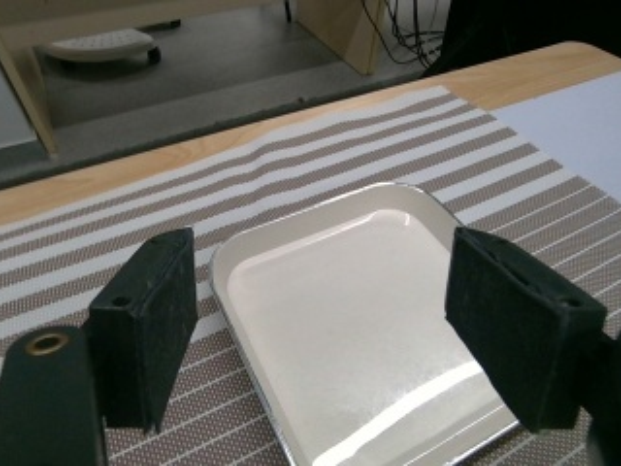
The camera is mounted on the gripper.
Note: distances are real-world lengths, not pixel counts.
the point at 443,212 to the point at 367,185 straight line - 2 inches
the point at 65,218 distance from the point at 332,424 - 8 inches
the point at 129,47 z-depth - 59 inches
